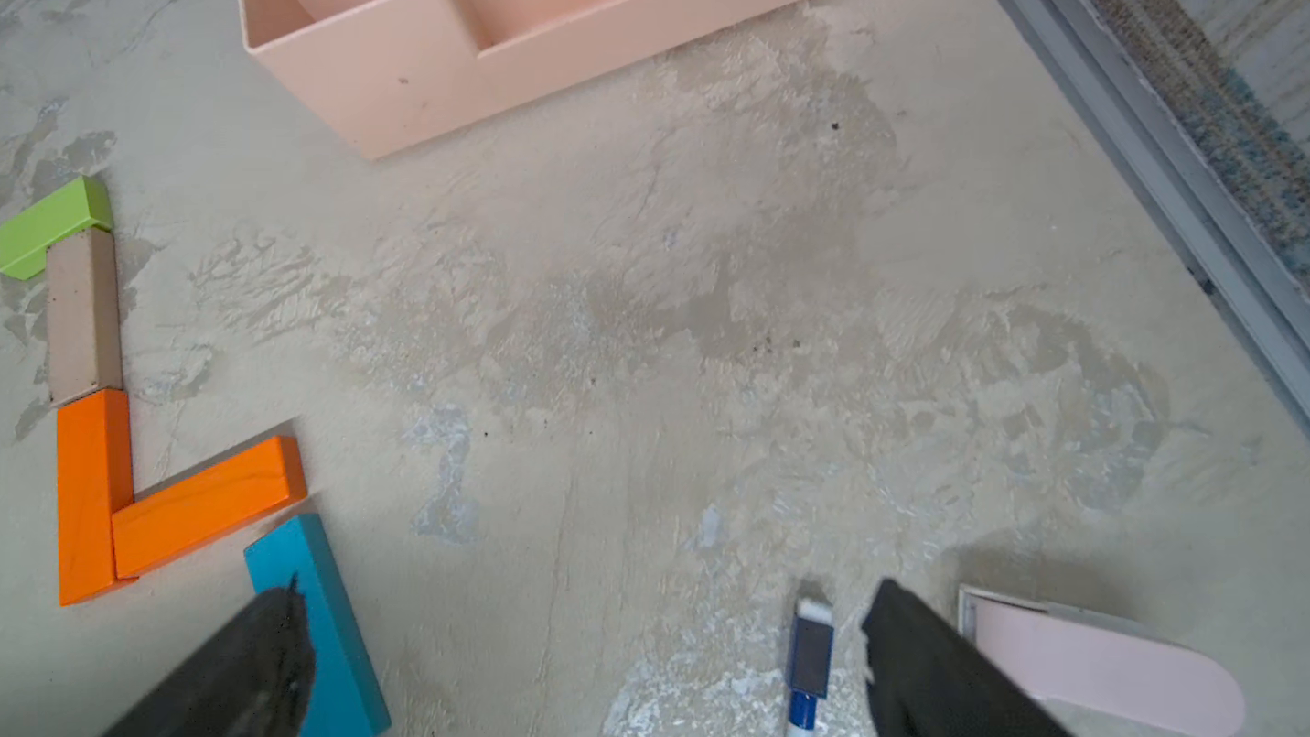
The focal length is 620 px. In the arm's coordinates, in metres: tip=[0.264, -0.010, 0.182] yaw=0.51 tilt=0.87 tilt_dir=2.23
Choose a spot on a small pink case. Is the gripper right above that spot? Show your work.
Small pink case: pixel (1102, 663)
Going straight down, the gripper lands at: (659, 594)
Gap right in the image ≈ 0.135 m
Gap up in the image ≈ -0.014 m
Image right, in the arm's axes = (cos(yaw), sin(yaw)) = (cos(0.51), sin(0.51)) = (0.873, 0.488)
Image up, in the arm's axes = (-sin(yaw), cos(yaw)) = (-0.488, 0.873)
Move = gap right × image right + gap up × image up = 0.135 × (0.873, 0.488) + (-0.014) × (-0.488, 0.873) = (0.125, 0.054) m
Target = tip + move = (0.264, -0.010) + (0.125, 0.054) = (0.389, 0.044) m
Distance to move = √(0.125² + 0.054²) = 0.136 m
Lined up (within 0.02 m)? 0.136 ≥ 0.02, so no
